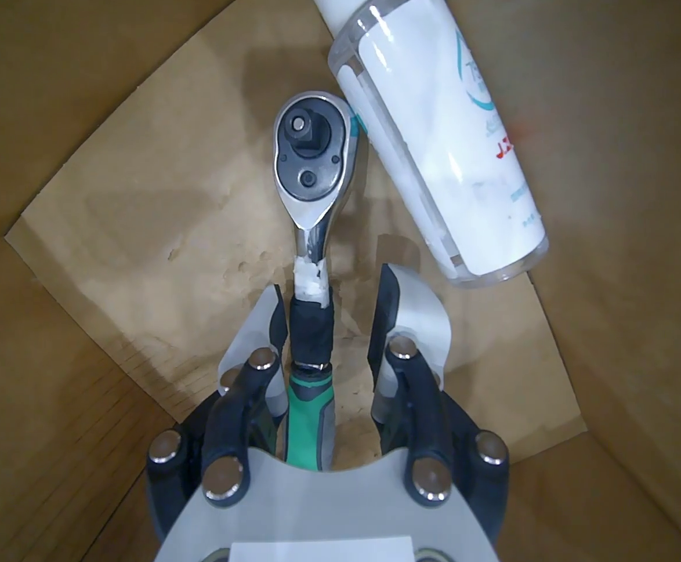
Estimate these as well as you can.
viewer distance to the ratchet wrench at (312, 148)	9.8 cm.
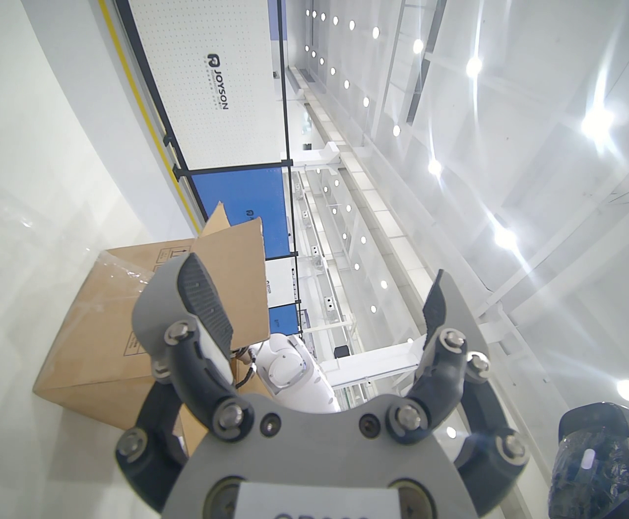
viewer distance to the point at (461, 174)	399.7 cm.
